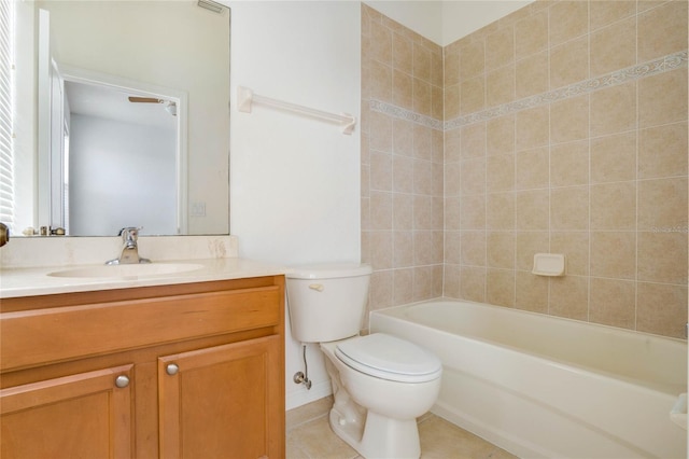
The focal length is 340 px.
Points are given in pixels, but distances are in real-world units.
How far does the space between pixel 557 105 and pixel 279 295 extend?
1875 millimetres

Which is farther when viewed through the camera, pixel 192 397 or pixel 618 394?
pixel 618 394

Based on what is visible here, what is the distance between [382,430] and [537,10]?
95.3 inches

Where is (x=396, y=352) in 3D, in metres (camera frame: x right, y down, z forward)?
(0.21, 0.51, 1.40)

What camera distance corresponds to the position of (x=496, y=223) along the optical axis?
222 cm

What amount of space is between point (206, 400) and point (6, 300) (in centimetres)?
54

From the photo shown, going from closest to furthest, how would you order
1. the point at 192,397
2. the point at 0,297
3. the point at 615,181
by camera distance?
the point at 0,297, the point at 192,397, the point at 615,181

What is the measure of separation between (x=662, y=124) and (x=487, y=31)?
47.1 inches

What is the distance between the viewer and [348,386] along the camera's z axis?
141 cm

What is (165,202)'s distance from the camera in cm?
142

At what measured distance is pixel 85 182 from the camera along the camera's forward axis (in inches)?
50.1

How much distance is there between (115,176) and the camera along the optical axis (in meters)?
1.33

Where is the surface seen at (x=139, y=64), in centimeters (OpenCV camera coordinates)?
(-84, -68, 139)

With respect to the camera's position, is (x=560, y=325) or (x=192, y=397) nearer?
(x=192, y=397)

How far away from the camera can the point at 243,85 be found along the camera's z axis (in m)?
1.60

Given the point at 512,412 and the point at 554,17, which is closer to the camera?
the point at 512,412

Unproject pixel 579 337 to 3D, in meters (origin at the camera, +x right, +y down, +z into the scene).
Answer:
(1.24, 0.57, 1.79)

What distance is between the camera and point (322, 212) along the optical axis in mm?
1872

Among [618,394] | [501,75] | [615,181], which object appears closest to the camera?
[618,394]

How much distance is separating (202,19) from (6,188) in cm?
101

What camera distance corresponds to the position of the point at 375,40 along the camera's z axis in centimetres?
211

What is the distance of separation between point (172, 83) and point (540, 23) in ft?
6.74

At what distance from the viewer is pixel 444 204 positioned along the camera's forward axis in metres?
2.52
